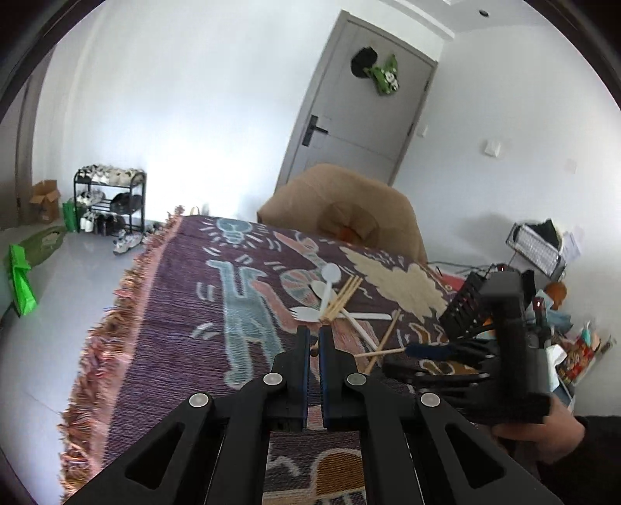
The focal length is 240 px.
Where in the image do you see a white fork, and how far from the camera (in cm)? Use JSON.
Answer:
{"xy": [305, 313], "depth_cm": 32.8}

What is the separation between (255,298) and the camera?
1.075 feet

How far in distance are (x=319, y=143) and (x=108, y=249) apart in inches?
66.59

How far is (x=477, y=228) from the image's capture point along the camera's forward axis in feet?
3.290

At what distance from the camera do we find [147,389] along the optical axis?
0.531ft

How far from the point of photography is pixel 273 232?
528mm

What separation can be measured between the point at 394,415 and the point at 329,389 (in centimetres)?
2.5

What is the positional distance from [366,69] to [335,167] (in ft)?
3.736

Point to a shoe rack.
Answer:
(111, 198)

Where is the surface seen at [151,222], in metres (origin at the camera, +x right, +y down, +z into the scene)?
(-1.286, -0.382, 1.566)

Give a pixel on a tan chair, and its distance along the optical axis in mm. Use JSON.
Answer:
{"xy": [342, 210], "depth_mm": 785}

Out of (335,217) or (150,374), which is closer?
(150,374)

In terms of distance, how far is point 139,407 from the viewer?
14.4cm

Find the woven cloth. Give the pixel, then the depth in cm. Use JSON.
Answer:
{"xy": [186, 311], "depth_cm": 26.0}

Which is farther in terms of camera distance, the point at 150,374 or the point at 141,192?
the point at 141,192

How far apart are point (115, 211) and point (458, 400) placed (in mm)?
1944

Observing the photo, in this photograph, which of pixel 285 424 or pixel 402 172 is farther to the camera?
pixel 402 172

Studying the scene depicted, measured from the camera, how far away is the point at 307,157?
1.595m

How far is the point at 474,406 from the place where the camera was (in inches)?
5.01

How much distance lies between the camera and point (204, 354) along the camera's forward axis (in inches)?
8.82

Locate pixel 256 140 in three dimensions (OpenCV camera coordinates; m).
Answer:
(-0.388, -0.897, 1.449)
